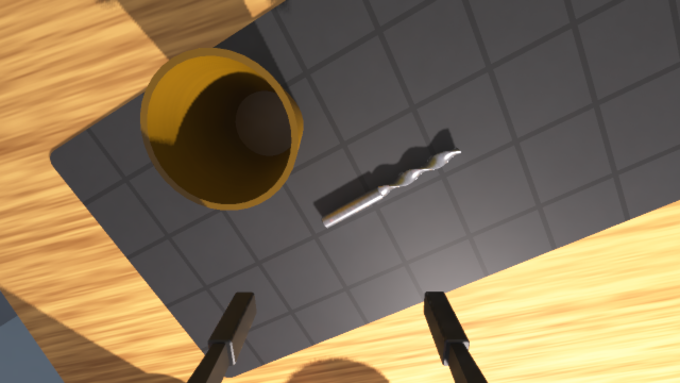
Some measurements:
Tell me the distance between the camera and point (x=113, y=139).
Answer: The camera is separated from point (x=113, y=139) by 0.206 m.
What distance is the cup @ (x=220, y=129) from the camera at?
Answer: Relative to the camera, the cup @ (x=220, y=129) sits at a depth of 0.179 m.
Depth estimate for point (x=555, y=316), please.
Answer: The image puts point (x=555, y=316) at a depth of 0.235 m.
Does point (x=504, y=98) lie farther from the camera than point (x=585, y=248)?
Answer: no
distance camera point (x=313, y=187)
Answer: The z-distance from the camera to point (x=313, y=187) is 0.210 m.
Find out if point (x=618, y=162) is farther than 0.4 m from the camera
Answer: no
